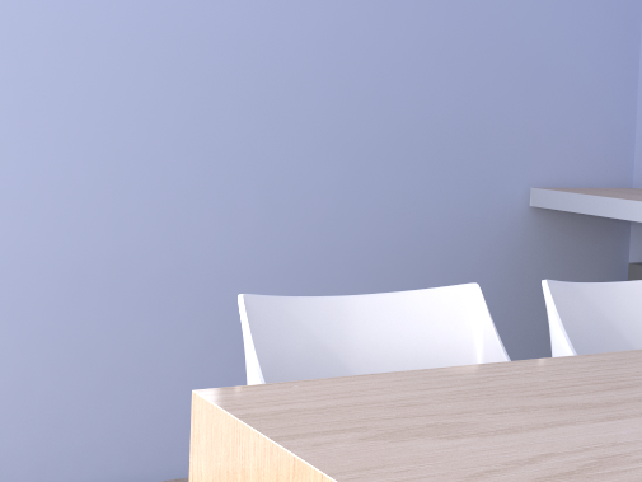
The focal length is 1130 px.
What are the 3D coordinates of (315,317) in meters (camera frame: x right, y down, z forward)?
(-0.01, 0.12, 1.80)

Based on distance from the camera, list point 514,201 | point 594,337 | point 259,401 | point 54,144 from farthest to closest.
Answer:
point 514,201, point 54,144, point 594,337, point 259,401

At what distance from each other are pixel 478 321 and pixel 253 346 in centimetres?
42

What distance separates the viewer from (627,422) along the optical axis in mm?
1330

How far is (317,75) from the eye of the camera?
3345 mm

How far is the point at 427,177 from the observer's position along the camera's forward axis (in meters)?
3.57

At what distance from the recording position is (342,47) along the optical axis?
337 cm

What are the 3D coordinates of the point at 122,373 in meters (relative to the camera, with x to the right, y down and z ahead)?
(-0.55, 0.36, 3.17)

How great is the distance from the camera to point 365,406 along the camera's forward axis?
4.47ft

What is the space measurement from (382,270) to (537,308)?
64cm

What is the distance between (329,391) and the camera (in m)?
1.43

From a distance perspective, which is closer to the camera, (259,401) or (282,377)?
(259,401)

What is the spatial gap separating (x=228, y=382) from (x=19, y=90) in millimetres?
1028

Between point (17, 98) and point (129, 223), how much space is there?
46cm

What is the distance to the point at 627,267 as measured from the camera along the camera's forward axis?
402 cm

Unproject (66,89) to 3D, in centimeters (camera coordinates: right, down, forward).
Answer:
(-68, -40, 300)

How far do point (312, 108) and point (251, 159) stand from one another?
0.25 m

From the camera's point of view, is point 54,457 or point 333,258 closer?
point 54,457

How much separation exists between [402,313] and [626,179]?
233 cm

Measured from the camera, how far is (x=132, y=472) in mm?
3224

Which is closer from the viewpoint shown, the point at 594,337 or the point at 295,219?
the point at 594,337

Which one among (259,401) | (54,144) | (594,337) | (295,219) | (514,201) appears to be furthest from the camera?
(514,201)

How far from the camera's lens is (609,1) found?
384 cm
